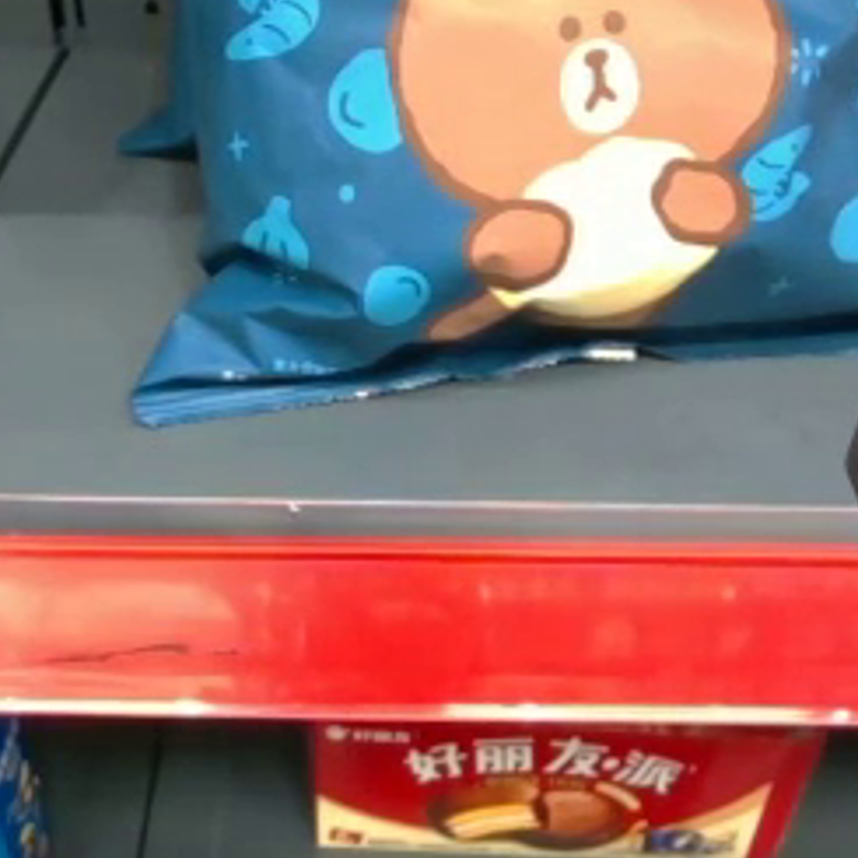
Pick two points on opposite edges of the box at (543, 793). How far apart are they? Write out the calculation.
True size ≈ 25.6 cm
Endpoints: (316, 790), (799, 797)
Size in pixels = √((799 − 316)² + (797 − 790)²) = 483 px
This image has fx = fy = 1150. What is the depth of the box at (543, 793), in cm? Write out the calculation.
Distance from the camera = focal length × true size / size in pixels = 1150 × 25.6 / 483 = 61.0 cm
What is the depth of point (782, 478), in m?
0.270
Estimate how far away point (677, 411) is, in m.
0.291
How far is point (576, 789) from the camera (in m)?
0.609
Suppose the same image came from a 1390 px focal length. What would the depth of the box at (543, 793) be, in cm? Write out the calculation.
Distance from the camera = focal length × true size / size in pixels = 1390 × 25.6 / 483 = 73.7 cm
